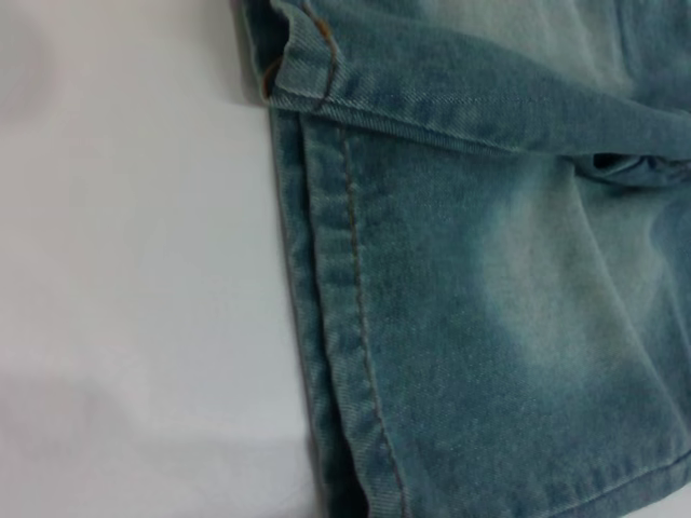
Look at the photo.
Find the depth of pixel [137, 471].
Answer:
Depth: 15.7 cm.
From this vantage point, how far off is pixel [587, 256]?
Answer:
Close to 30.4 cm.
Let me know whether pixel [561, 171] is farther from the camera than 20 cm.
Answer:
yes
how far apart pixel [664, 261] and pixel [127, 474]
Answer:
I'd say 31.4 cm.
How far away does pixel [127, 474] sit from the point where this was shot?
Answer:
The depth is 15.5 cm.
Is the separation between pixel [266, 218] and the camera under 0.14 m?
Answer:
no
